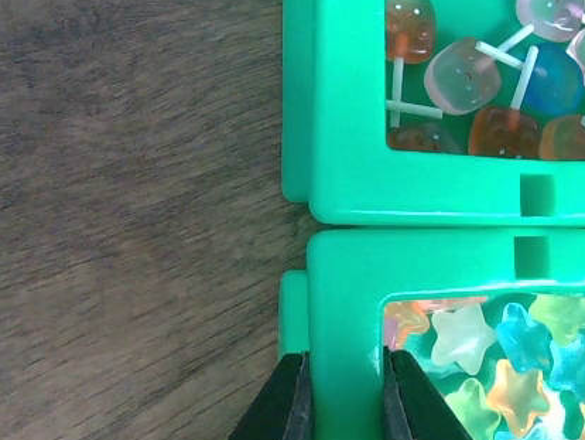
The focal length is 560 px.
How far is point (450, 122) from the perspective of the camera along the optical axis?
0.162 m

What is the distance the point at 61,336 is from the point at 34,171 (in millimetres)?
41

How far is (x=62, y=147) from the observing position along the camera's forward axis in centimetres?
14.5

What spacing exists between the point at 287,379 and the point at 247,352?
72 millimetres

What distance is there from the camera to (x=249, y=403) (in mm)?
152

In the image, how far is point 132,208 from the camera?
14.8 cm

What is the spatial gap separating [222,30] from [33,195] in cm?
6.6

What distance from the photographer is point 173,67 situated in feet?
0.496

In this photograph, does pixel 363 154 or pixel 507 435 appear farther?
pixel 507 435

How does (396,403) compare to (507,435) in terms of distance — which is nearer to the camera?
(396,403)

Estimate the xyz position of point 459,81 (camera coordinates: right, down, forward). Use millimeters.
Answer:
(50, -41, 159)

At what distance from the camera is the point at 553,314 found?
0.162 m

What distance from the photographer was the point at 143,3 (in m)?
0.150

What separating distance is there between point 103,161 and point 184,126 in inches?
0.88

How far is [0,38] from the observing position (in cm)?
14.3

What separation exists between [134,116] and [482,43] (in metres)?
0.103

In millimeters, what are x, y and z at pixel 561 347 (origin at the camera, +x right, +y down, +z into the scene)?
(81, 39, 162)

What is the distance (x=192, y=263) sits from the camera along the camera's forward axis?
0.151 metres

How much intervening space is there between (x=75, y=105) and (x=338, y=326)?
10.1cm

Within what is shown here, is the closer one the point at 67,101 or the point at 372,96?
the point at 372,96

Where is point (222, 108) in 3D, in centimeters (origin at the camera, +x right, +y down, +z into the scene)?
(-1.9, -3.1, 15.4)
